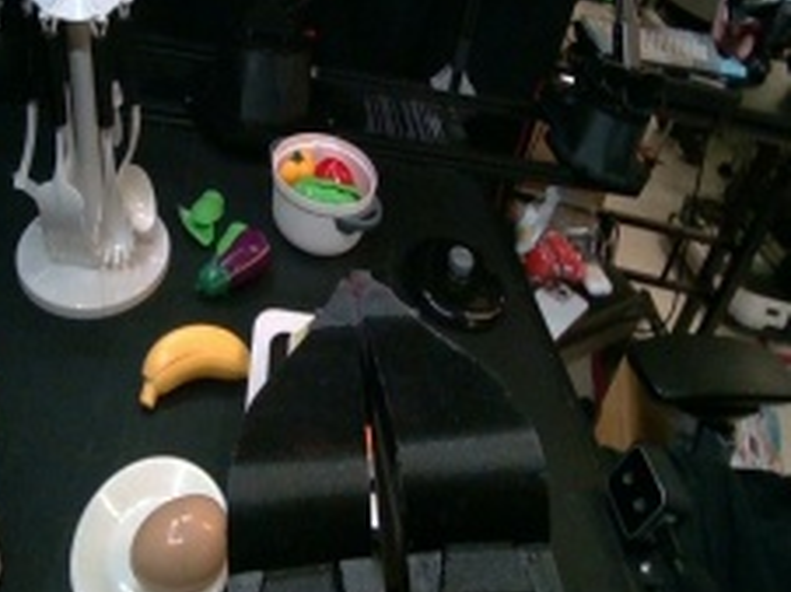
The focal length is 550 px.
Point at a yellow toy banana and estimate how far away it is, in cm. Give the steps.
Pixel: (190, 352)
Endpoints: (144, 375), (240, 343)
Size in pixels = sqrt((240 - 144)^2 + (375 - 343)^2) = 101 px
True size ≈ 7.6 cm
Depth = focal length * true size / size in pixels = 550 * 7.6 / 101 = 41.4 cm
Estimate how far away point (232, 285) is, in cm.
51.4
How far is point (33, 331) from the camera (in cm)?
45.4
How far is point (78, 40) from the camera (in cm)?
40.5
